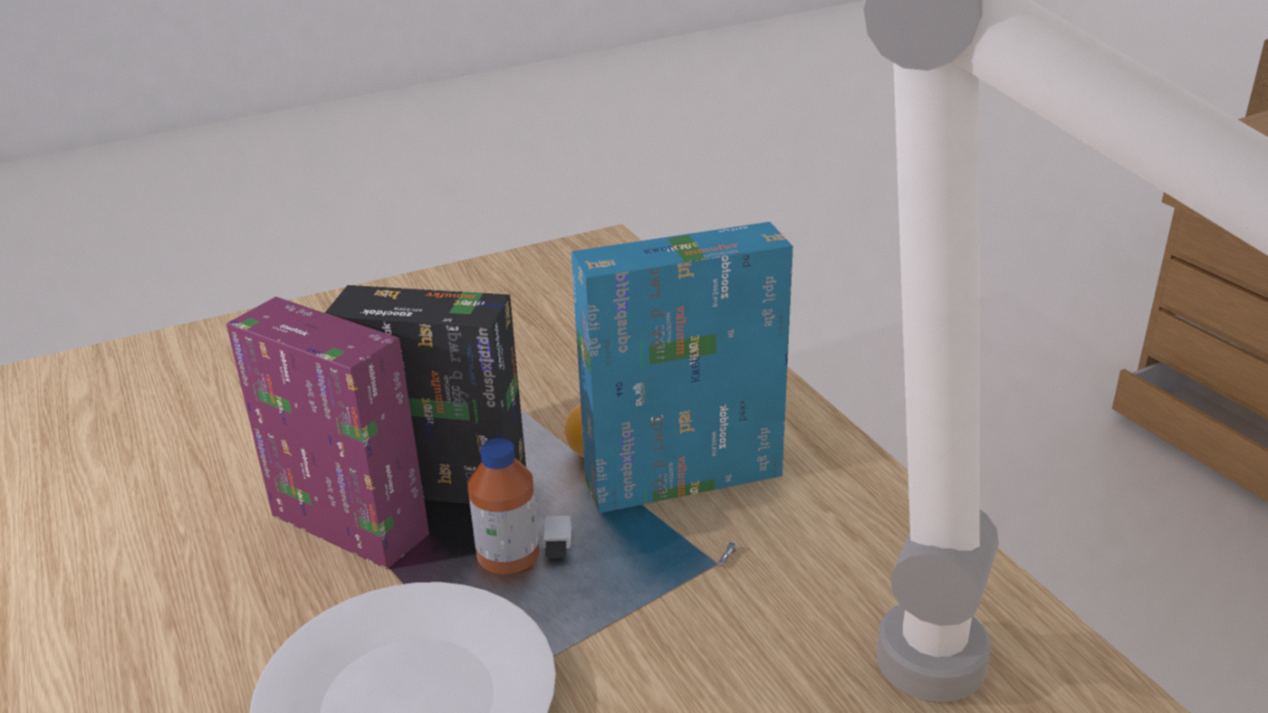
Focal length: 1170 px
What is the depth value of the box located at (682, 362) in cm? 110.8
How far into the scene is the bottle located at (504, 510), counting from the camera in cm? 106.0
what depth is the plug located at (556, 536) at
I need it in cm. 112.3
